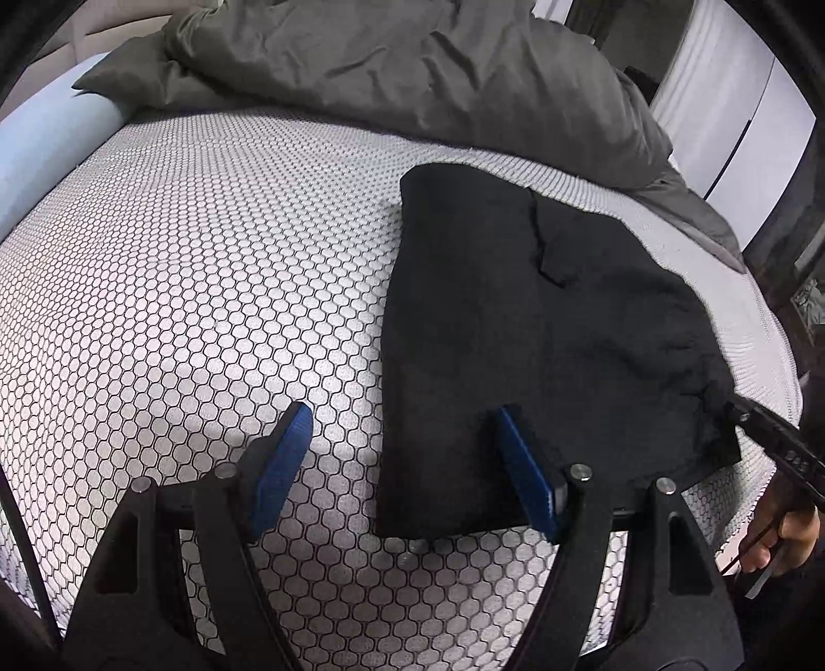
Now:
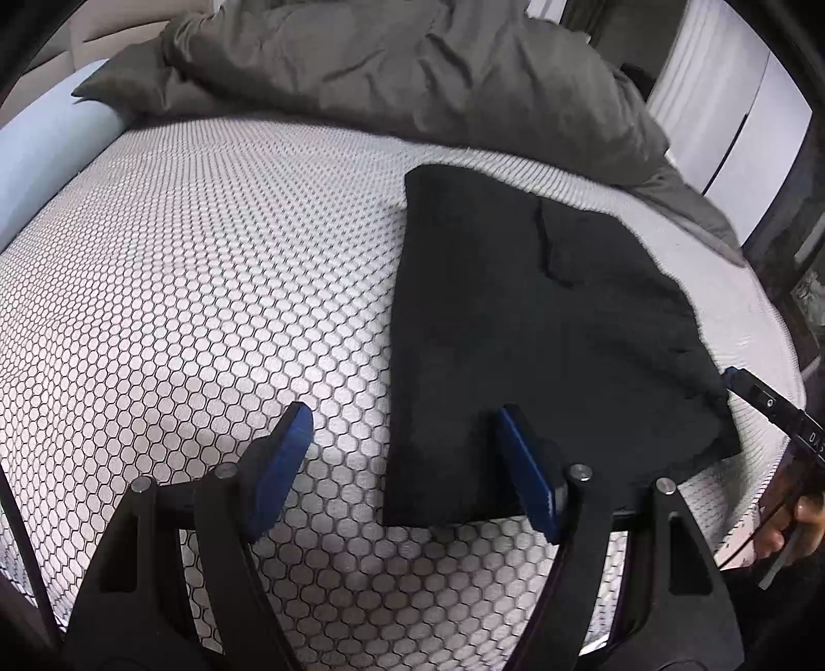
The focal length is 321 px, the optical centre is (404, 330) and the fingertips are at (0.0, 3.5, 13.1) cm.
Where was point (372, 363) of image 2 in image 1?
[370, 369]
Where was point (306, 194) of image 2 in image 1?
[306, 191]
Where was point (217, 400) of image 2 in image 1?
[210, 404]
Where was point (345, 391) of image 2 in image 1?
[343, 397]
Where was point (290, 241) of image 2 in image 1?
[288, 239]
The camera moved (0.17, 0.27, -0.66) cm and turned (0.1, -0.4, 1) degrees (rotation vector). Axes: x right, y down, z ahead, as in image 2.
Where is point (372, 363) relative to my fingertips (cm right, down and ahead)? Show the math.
Match in image 1: (370, 369)
Lens distortion: small
Without the rotation = (370, 369) rotated by (-0.1, 0.4, -1) degrees = (373, 370)
Parallax in y = 370 − 363 = 7 px, too small to triangulate
Depth by eye ≈ 18.2 cm
Right of the camera = (x − centre x) × depth ÷ focal length = (372 − 404) × 18.2 ÷ 321 = -1.8 cm
Down from the camera = (y − centre y) × depth ÷ focal length = (363 − 330) × 18.2 ÷ 321 = 1.9 cm
From the fingertips = (right, down, depth) − fingertips = (-1.8, 1.9, 18.2) − (0.0, 3.5, 13.1) = (-1.8, -1.6, 5.1) cm
Between the fingers? no
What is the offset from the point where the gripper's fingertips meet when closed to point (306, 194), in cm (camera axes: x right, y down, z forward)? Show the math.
Match in image 1: (306, 191)
Lens distortion: too large to triangulate
Depth by eye ≈ 27.5 cm
Right of the camera ≈ -9.4 cm
Down from the camera ≈ -12.9 cm
From the fingertips = (right, down, depth) − fingertips = (-9.4, -12.9, 27.5) − (0.0, 3.5, 13.1) = (-9.4, -16.4, 14.4) cm
Between the fingers? no
